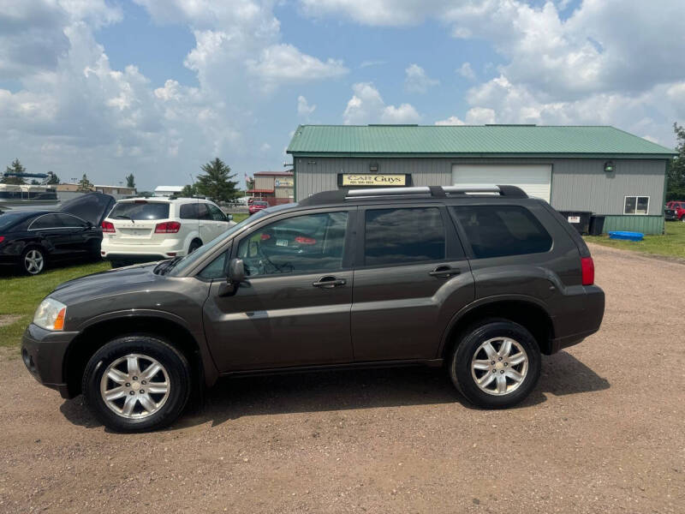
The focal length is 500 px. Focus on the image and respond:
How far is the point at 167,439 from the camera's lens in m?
3.66

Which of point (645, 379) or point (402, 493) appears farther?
point (645, 379)

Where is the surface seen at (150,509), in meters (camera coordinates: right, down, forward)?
(-1.11, 1.45, 2.86)

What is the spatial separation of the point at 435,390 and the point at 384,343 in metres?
0.93

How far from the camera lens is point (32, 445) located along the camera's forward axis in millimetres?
3615

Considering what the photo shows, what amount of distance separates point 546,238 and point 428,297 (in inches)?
46.5

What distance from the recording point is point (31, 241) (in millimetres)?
10539

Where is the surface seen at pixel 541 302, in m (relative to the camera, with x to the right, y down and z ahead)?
(1.63, 0.37, 4.04)

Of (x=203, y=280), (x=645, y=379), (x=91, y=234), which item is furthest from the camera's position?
(x=91, y=234)

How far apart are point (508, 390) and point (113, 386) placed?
3.12 meters

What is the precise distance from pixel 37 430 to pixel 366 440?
2558 mm

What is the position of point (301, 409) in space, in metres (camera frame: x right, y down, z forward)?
(-0.34, 1.28, 4.13)

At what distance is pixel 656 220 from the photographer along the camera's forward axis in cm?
2280

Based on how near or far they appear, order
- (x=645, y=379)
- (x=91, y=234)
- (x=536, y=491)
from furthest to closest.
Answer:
1. (x=91, y=234)
2. (x=645, y=379)
3. (x=536, y=491)

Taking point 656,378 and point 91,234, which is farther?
point 91,234

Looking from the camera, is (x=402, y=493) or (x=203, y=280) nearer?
(x=402, y=493)

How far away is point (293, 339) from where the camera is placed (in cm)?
381

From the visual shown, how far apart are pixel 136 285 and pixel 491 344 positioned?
9.36 ft

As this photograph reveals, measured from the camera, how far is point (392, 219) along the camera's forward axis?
408cm

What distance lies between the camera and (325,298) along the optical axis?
3.84 metres

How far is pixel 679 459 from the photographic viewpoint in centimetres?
326

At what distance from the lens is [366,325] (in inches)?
152

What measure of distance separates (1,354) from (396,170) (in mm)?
18582
